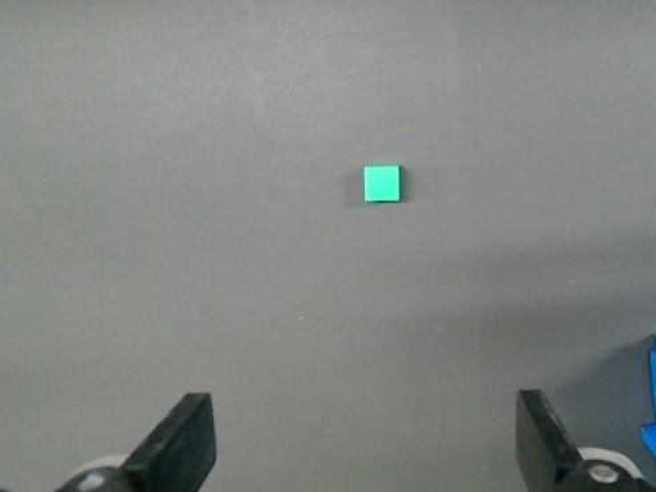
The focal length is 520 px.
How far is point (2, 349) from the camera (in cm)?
60.1
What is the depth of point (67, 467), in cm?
62.4
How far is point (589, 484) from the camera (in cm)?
10.2
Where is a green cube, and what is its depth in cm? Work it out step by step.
Pixel: (382, 178)
Endpoints: (365, 183), (400, 183)
Size in pixels = 400 - 365 = 35 px
Real size: about 3.7 cm
Distance = focal length * real size / size in pixels = 520 * 3.7 / 35 = 55.0 cm
